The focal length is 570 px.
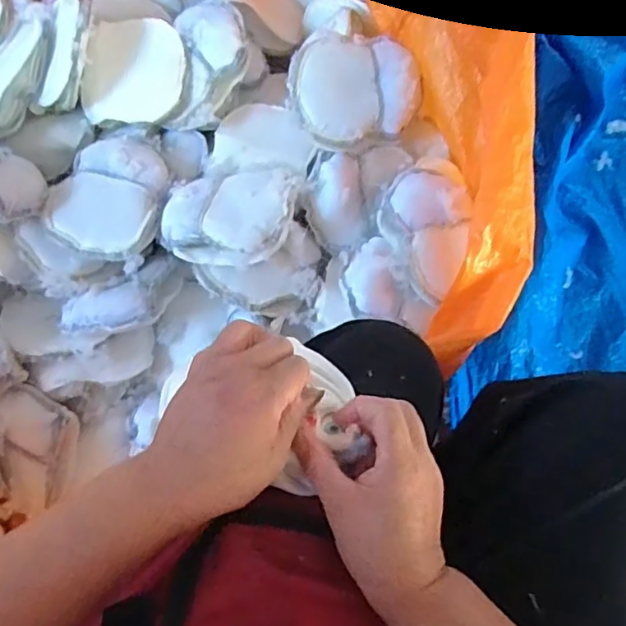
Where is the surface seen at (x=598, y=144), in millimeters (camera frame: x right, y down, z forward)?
(476, -280, 956)

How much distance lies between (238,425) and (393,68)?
1.861 feet

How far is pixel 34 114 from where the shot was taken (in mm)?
788

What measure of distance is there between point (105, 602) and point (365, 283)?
443 mm

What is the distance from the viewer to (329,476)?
0.366 m

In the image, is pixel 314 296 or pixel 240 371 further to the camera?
pixel 314 296

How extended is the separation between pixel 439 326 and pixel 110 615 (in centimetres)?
43.7

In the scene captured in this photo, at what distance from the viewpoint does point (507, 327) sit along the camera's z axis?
32.94 inches

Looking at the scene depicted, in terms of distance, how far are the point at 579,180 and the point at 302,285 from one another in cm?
53.7

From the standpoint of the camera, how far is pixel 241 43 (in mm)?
774

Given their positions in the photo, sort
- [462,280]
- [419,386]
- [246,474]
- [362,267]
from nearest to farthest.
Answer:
[246,474] → [419,386] → [462,280] → [362,267]

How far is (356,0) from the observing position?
2.652 feet

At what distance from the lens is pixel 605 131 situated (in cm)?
96.1

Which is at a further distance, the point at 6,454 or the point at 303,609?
the point at 6,454

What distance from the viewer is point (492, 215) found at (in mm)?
595

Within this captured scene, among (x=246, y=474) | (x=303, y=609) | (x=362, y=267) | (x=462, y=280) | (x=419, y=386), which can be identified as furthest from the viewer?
(x=362, y=267)

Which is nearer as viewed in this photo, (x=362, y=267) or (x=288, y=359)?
(x=288, y=359)

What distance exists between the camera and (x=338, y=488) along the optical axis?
362mm

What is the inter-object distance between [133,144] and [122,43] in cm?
14.6

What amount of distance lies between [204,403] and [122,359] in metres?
0.449

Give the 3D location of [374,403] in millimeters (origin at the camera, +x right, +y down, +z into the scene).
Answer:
(40, 59, 373)

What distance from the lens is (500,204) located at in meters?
0.591

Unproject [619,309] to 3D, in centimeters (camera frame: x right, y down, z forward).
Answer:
(45.4, -0.5, 84.8)
